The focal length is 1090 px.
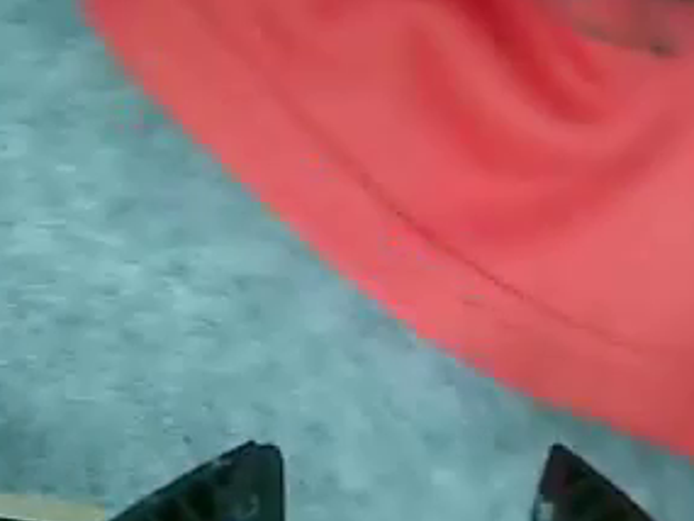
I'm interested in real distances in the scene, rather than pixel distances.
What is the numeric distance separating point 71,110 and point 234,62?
31mm

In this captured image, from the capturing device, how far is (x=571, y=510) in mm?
118

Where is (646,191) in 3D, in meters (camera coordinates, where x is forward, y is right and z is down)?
(0.208, 0.057, -0.013)

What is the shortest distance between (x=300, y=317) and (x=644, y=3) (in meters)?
0.086

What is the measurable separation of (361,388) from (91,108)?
0.248ft

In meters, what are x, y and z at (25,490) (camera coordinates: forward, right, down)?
(0.229, -0.067, 0.048)

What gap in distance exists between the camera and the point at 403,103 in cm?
20.2

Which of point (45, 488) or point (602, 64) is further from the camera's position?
point (45, 488)

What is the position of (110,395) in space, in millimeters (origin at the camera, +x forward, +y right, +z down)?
(222, -48, 27)

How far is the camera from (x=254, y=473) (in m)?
0.128

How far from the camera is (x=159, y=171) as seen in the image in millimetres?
206

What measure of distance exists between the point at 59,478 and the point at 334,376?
2.43 inches

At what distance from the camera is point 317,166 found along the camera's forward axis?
8.12 inches

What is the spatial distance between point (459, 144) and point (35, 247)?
0.083 meters

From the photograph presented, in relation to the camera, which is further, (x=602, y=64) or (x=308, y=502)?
(x=308, y=502)

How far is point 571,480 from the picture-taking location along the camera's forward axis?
0.409 feet

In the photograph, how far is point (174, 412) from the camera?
22.3 cm

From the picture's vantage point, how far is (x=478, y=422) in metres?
0.225

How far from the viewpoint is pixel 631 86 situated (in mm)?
202

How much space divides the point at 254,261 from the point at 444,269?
37 millimetres
